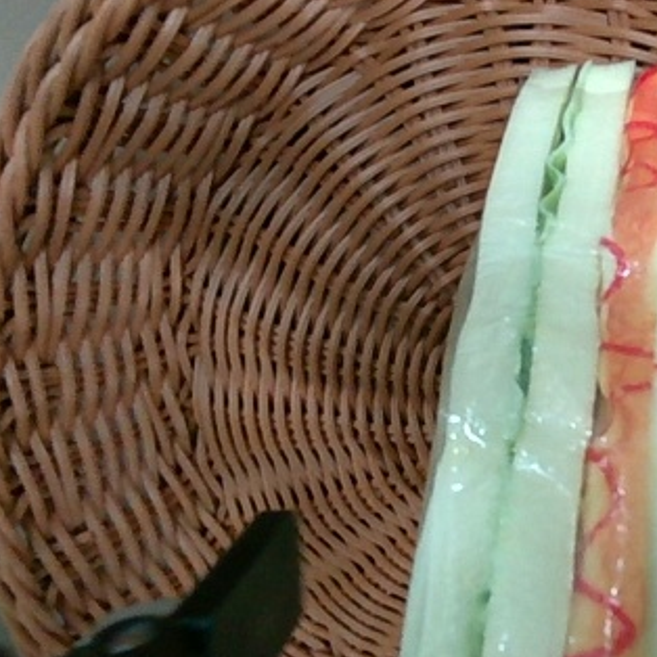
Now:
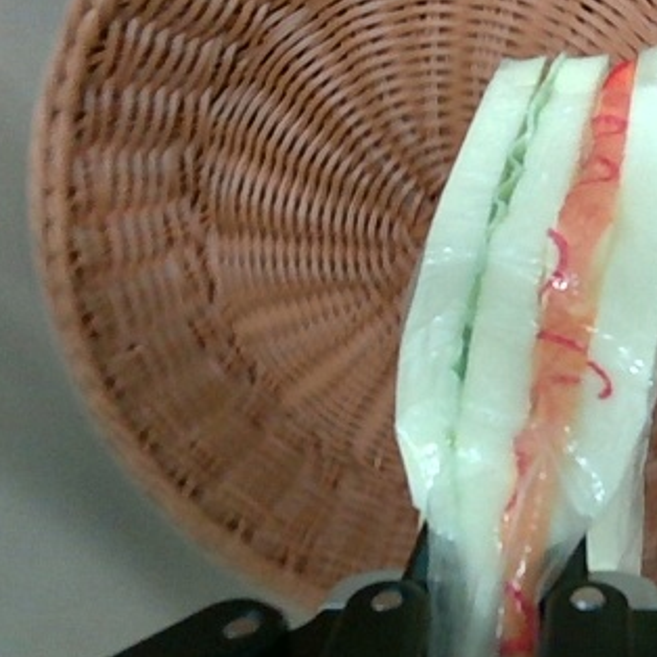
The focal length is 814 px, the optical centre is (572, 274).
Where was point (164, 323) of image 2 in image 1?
[127, 485]
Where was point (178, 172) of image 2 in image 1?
[161, 281]
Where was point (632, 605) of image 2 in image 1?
on the gripper
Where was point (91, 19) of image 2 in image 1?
[53, 80]
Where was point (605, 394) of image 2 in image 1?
moved
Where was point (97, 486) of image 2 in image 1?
out of view
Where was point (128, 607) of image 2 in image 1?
out of view
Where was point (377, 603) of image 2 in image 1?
on the gripper
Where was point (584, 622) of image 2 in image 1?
on the gripper
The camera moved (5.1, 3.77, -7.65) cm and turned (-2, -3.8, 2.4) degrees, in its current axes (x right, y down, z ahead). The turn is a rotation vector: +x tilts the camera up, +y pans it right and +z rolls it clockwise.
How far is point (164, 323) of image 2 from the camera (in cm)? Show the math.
Same point in image 1: (127, 485)
Lens distortion: small
With the camera's turn undone = (127, 485) rotated by (2, 3.8, -2.4) degrees = (206, 465)
Shift in y = 465 − 323 = 142 px
Pixels from centre = 465 − 274 = 191 px
Depth = (focal length × move down − pixels from centre × move ahead) / shift = (814 × 3.77 − 191 × (-7.65)) / 142 = (3068.78 − (-1461.15)) / 142 = 4529.93 / 142 = 31.9 cm
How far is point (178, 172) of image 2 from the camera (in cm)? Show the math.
Same point in image 1: (161, 281)
Lens distortion: small
With the camera's turn undone = (161, 281) rotated by (2, 3.8, -2.4) degrees = (227, 268)
Shift in y = 268 − 172 = 96 px
Pixels from centre = 268 − 274 = -6 px
Depth = (focal length × move down − pixels from centre × move ahead) / shift = (814 × 3.77 − (-6) × (-7.65)) / 96 = (3068.78 − 45.9) / 96 = 3022.88 / 96 = 31.5 cm
